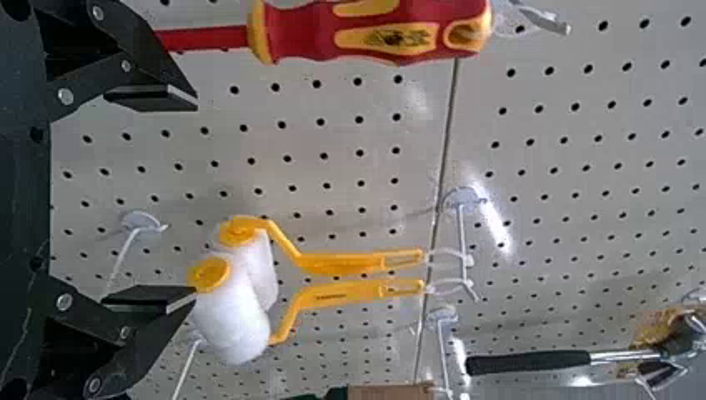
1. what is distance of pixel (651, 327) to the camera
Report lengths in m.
0.395 meters
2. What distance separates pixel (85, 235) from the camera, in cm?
32.2 centimeters
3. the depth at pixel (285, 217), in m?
0.327 meters
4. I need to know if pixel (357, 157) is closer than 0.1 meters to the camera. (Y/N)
N
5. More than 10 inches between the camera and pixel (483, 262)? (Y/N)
Y
